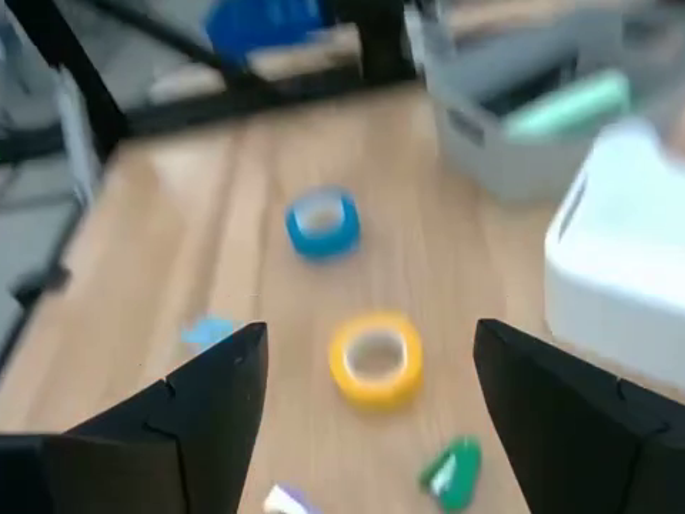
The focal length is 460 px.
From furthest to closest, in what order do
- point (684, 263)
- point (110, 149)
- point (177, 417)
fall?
point (110, 149)
point (684, 263)
point (177, 417)

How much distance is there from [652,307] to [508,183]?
17.1cm

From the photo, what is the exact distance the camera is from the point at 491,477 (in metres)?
0.263

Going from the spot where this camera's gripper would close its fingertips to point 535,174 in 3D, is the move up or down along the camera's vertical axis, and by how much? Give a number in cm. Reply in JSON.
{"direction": "up", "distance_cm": 8.1}

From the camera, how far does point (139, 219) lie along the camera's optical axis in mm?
492

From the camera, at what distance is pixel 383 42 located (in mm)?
525

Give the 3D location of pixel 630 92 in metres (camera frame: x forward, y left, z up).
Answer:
(0.413, -0.252, 0.145)

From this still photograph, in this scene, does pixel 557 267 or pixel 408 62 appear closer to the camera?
pixel 557 267

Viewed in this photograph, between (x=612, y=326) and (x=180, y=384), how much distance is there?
10.16 inches

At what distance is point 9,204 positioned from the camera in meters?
2.230

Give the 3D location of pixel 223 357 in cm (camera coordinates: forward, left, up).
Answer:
(8.2, 2.1, -1.8)

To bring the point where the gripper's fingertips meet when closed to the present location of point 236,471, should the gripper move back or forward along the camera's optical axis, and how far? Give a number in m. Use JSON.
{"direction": "back", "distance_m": 0.029}

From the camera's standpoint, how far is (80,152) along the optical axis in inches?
21.14

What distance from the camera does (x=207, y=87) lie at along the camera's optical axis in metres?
0.617

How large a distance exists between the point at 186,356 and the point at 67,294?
6.58 inches

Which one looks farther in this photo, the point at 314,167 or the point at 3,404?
the point at 314,167

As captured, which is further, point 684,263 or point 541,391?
point 684,263

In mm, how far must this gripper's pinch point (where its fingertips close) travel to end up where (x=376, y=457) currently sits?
202

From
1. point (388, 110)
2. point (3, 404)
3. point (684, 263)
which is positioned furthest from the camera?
point (388, 110)

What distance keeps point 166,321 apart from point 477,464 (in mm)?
267

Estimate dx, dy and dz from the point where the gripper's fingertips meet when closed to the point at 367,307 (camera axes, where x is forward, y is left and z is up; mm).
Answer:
(247, -12, -20)

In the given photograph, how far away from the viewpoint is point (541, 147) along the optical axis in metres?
0.330

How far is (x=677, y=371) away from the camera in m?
0.259

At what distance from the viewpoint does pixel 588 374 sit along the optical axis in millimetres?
76

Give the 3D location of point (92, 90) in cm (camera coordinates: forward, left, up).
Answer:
(55.4, 30.7, 20.4)

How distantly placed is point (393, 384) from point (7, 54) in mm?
3685

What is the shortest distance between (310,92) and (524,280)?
34.9 centimetres
